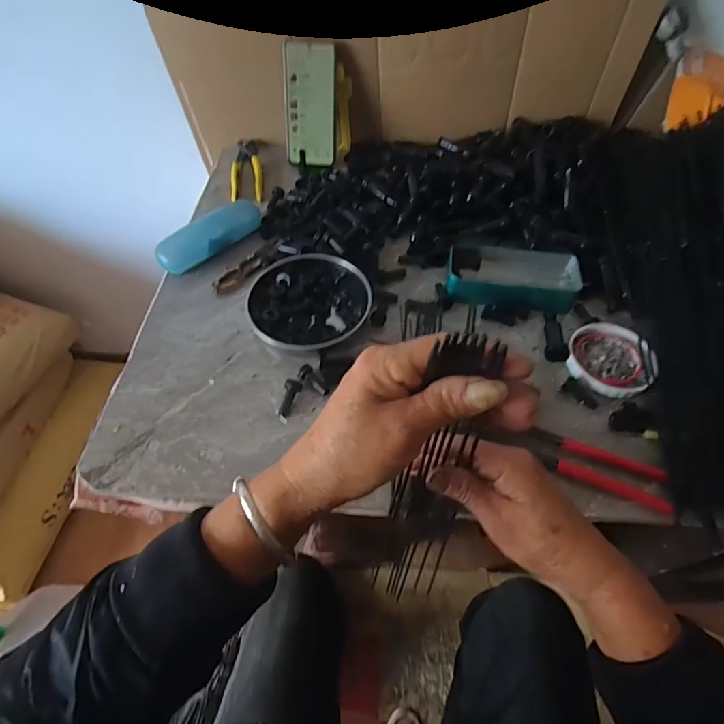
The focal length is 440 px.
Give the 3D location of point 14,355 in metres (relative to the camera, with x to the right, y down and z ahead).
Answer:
(-0.791, -0.015, 0.991)

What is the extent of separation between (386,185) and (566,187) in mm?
250

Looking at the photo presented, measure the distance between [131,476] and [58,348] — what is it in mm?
893

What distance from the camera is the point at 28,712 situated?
0.20 metres

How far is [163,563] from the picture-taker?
0.22m

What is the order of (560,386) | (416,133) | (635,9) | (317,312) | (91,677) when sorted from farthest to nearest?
(416,133) > (635,9) > (317,312) > (560,386) > (91,677)

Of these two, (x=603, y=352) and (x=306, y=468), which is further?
(x=603, y=352)

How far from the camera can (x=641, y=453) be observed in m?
0.41

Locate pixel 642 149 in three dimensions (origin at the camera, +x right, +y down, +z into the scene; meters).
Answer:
(0.402, -0.304, 0.624)

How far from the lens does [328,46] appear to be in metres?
0.64

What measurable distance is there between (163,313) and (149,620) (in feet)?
1.26

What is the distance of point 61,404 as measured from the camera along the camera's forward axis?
1153mm

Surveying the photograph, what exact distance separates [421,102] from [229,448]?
615mm

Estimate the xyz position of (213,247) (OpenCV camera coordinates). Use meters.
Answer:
(-0.195, -0.151, 0.574)

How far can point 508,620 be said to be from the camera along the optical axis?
51.0 cm

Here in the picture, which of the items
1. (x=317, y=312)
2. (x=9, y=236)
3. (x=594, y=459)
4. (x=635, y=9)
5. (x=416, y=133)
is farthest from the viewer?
(x=9, y=236)

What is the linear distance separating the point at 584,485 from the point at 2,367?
3.766ft

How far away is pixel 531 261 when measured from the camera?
0.55 meters

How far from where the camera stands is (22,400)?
100.9 cm

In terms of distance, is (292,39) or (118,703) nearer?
(118,703)

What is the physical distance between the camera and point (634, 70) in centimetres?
62.6

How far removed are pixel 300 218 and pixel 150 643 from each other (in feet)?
1.74
